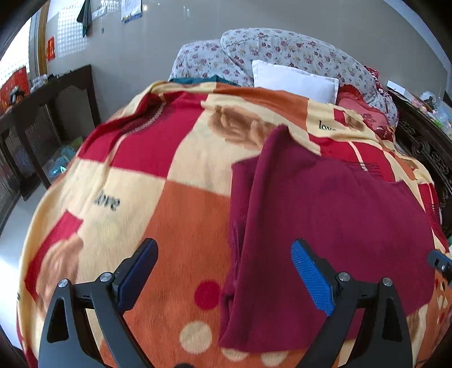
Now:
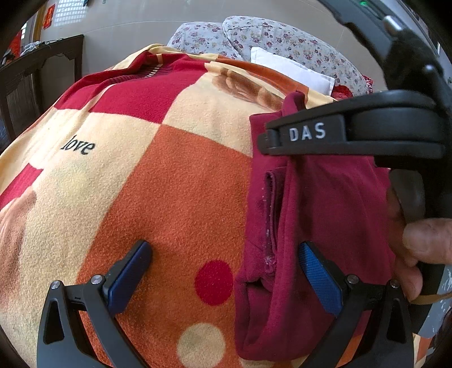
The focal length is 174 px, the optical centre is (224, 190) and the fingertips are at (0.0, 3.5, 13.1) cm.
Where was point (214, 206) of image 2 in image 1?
[207, 243]
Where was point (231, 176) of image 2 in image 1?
[220, 218]
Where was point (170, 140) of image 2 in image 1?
[174, 194]
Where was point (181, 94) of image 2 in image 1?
[180, 148]
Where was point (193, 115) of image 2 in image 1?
[189, 170]
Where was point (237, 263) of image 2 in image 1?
[223, 282]
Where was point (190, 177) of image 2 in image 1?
[190, 223]
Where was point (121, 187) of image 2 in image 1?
[142, 234]
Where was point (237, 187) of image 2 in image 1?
[224, 227]
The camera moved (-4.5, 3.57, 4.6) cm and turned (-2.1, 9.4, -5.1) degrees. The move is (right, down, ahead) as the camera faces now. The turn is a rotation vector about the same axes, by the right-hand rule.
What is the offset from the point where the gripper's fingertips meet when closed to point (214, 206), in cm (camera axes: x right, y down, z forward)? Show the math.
Same point in image 1: (207, 243)
Lens distortion: small
Corrected for the turn = (207, 243) rotated by (2.1, -9.4, 5.1) degrees = (173, 235)
Disparity in x = 173 − 214 = -41 px
Pixels from centre = 173 − 224 = -51 px
Depth = (focal length × move right − pixels from centre × move ahead) / disparity = (174 × (-4.5) − (-51) × 4.6) / (-41) = (-783 − (-234.6)) / (-41) = -548.4 / (-41) = 13.4 cm
Right of the camera = (x − centre x) × depth / focal length = (214 − 224) × 13.4 / 174 = -0.8 cm
Down from the camera = (y − centre y) × depth / focal length = (206 − 190) × 13.4 / 174 = 1.2 cm
Offset = (right, down, depth) − fingertips = (-0.8, 1.2, 13.4) − (0.0, 3.5, 13.1) = (-0.8, -2.3, 0.3) cm
Would the fingertips close on that exact spot? no
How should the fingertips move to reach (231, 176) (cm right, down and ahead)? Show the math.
Same point in image 1: (220, 218)
Lens distortion: small
Corrected for the turn = (220, 218) rotated by (2.1, -9.4, 5.1) degrees = (189, 210)
Disparity in x = 189 − 231 = -42 px
Pixels from centre = 189 − 224 = -35 px
Depth = (focal length × move right − pixels from centre × move ahead) / disparity = (174 × (-4.5) − (-35) × 4.6) / (-42) = (-783 − (-161)) / (-42) = -622 / (-42) = 14.8 cm
Right of the camera = (x − centre x) × depth / focal length = (231 − 224) × 14.8 / 174 = 0.6 cm
Down from the camera = (y − centre y) × depth / focal length = (176 − 190) × 14.8 / 174 = -1.2 cm
Offset = (right, down, depth) − fingertips = (0.6, -1.2, 14.8) − (0.0, 3.5, 13.1) = (0.6, -4.7, 1.7) cm
Would the fingertips close on that exact spot? no
